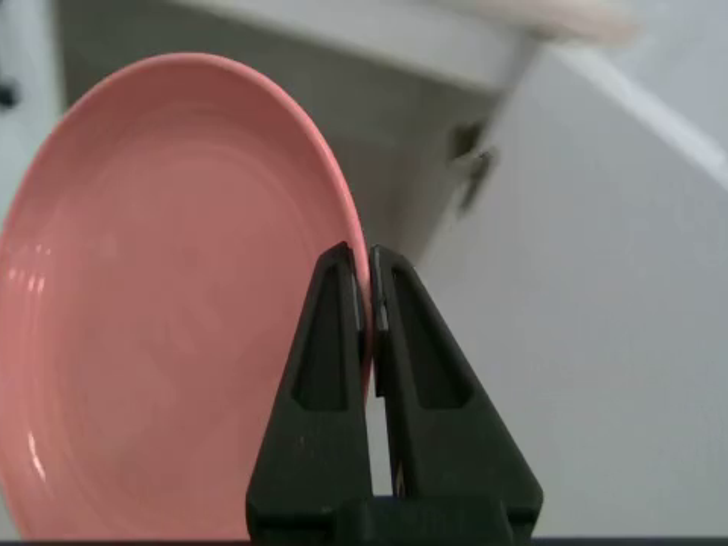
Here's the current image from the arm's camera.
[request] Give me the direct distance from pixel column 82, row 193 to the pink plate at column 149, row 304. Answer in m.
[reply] Roughly 0.050 m in a straight line.
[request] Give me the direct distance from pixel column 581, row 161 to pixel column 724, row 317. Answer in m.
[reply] Roughly 0.121 m in a straight line.
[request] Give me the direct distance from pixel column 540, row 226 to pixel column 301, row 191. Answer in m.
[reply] Roughly 0.206 m in a straight line.
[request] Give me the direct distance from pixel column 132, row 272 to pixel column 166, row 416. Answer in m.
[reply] Roughly 0.052 m in a straight line.
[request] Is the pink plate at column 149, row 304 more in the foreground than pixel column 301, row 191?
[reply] Nope.
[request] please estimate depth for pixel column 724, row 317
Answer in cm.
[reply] Its depth is about 18.7 cm.
